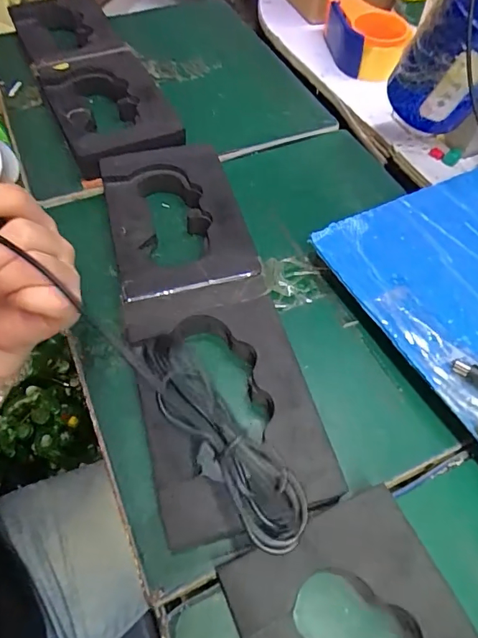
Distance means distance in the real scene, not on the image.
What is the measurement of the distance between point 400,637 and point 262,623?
0.094 m

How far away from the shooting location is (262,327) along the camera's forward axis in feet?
1.270

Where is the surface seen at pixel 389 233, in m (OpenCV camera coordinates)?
(0.148, -0.084, 0.449)

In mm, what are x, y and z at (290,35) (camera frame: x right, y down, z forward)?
(87, -481, 775)

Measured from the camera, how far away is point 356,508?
30.8 centimetres

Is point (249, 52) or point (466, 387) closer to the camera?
point (466, 387)

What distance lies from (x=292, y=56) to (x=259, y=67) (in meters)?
0.059

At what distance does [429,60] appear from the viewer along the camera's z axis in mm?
447

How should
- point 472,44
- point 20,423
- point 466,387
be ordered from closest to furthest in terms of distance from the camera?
point 466,387
point 472,44
point 20,423

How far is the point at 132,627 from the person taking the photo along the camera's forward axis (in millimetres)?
527

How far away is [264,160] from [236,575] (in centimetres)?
46.1

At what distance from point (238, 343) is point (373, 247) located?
0.552 ft

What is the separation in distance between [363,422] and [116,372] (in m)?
0.214

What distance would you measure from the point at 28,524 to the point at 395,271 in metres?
0.466

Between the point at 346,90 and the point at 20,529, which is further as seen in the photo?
the point at 346,90

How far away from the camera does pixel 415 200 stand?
1.555 ft

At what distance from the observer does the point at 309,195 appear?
545mm

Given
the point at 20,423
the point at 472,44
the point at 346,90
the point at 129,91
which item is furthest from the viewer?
the point at 20,423

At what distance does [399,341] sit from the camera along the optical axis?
388 mm

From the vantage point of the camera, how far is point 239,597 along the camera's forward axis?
0.928ft

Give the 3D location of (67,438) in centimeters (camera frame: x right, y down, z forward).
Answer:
(-36.3, 25.4, 96.5)

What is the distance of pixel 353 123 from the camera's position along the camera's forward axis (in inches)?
23.77

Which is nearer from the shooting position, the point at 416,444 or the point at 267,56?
the point at 416,444
